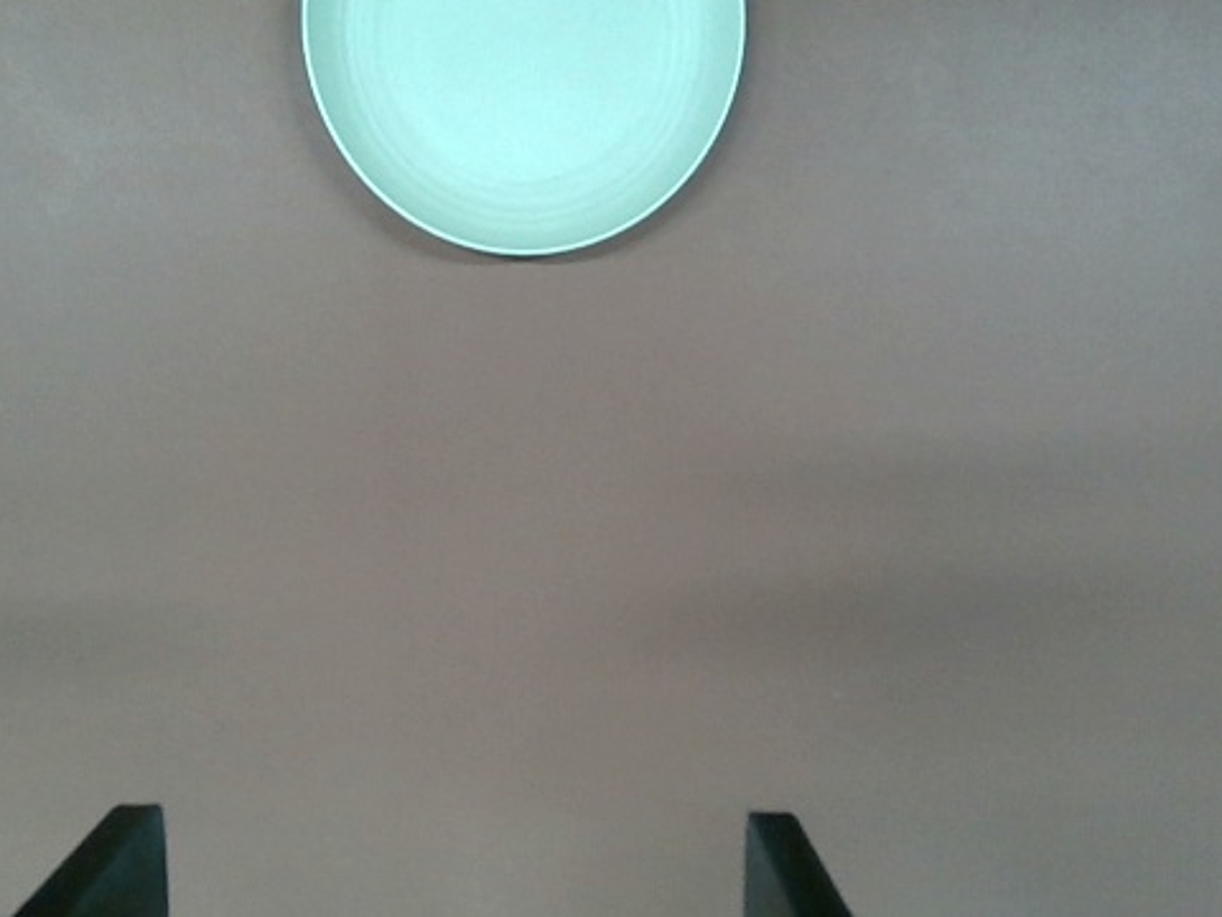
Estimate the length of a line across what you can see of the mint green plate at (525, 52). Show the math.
True span ≈ 22.6 cm
Edges: (304, 58), (742, 58)
Span in pixels = 742 − 304 = 438 px
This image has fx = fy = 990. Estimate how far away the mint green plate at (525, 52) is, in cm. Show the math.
Depth = focal length × true span ÷ span in pixels = 990 × 22.6 ÷ 438 = 51.1 cm
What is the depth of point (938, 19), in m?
0.524
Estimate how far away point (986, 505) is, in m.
0.586
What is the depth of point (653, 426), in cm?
57.1
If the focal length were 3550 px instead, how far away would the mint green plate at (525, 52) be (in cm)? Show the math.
Depth = focal length × true span ÷ span in pixels = 3550 × 22.6 ÷ 438 = 183.2 cm
